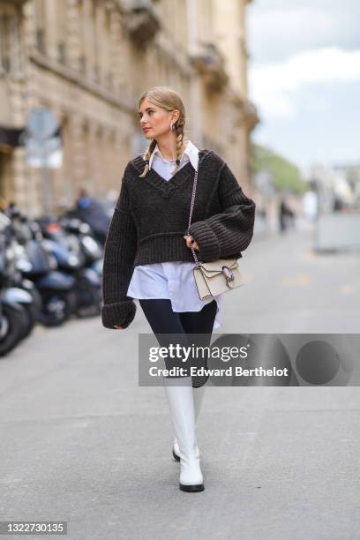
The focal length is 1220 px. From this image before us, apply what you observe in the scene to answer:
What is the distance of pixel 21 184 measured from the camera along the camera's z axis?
2734 centimetres

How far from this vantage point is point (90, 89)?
1403 inches

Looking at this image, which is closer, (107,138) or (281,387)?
(281,387)

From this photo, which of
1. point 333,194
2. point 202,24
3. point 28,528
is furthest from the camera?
point 202,24

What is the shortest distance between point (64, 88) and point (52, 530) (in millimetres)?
28609

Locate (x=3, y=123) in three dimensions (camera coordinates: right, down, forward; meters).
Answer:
(-3.75, -3.11, 25.94)

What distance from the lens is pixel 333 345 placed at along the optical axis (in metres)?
10.1

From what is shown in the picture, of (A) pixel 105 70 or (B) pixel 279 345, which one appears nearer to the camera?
(B) pixel 279 345

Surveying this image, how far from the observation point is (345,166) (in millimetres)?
35125

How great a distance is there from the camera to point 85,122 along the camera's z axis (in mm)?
35500

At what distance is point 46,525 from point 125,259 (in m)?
1.28

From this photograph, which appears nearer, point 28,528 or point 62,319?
point 28,528

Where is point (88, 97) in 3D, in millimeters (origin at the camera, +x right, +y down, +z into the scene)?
(-2698, -5096, 35938)

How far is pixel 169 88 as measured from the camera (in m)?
5.24

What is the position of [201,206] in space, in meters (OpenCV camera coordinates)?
(0.09, -0.27, 5.20)

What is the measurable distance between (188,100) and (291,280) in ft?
135

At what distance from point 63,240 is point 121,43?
2787cm

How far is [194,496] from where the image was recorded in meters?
5.07

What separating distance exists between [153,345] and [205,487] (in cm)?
124

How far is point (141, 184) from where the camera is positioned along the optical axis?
5242mm

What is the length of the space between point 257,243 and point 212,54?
22987 millimetres

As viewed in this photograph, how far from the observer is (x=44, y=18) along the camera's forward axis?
30.9 meters

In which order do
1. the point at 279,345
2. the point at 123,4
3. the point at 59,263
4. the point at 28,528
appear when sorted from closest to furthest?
the point at 28,528
the point at 279,345
the point at 59,263
the point at 123,4
